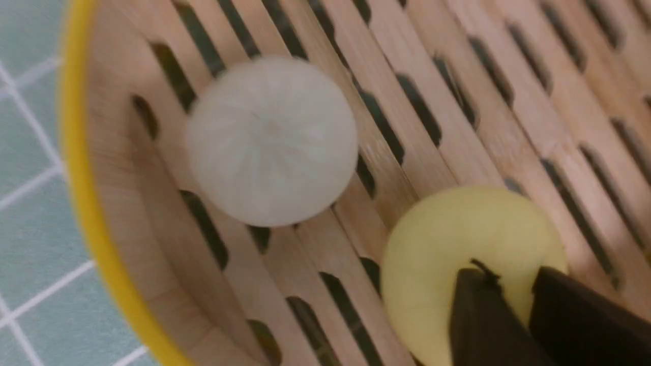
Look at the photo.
Which way should the gripper drift, right or left, to bump into the yellow bun at pixel <457, 229>? Answer: right
A person faces the camera. To push the yellow bun at pixel <457, 229> toward the white bun at pixel <271, 140>, which way should they slide it, their left or right? Answer: right
